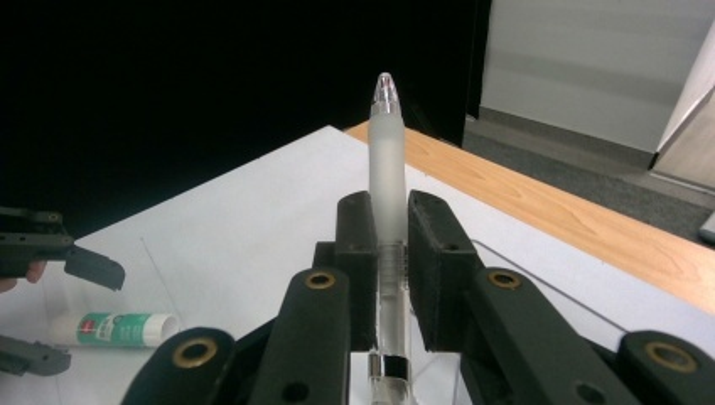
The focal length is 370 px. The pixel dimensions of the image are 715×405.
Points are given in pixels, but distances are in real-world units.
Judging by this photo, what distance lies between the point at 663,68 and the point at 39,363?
65.99 inches

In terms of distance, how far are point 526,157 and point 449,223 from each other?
5.509ft

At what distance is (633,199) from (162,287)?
1.535 metres

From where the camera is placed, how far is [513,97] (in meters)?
1.674

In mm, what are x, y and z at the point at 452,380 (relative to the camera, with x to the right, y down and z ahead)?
(64, 120, 245)

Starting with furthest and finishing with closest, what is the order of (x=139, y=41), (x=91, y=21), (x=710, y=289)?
(x=139, y=41) → (x=91, y=21) → (x=710, y=289)

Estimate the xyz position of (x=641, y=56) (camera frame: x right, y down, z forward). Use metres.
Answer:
(0.981, -0.500, 1.252)

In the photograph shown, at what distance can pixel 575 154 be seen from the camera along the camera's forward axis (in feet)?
5.036

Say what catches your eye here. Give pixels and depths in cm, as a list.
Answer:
- glue stick (118, 329): 28.0 cm
- pen (390, 169): 9.6 cm

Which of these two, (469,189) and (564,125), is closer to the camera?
(469,189)

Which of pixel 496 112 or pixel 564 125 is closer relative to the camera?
pixel 564 125

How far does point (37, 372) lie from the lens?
21.8 centimetres

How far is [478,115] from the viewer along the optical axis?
185.0cm

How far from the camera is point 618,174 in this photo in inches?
55.80

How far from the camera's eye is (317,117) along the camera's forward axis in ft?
3.412

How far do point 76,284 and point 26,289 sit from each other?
50 millimetres

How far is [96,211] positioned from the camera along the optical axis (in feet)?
2.331

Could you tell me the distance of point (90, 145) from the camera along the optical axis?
0.661m
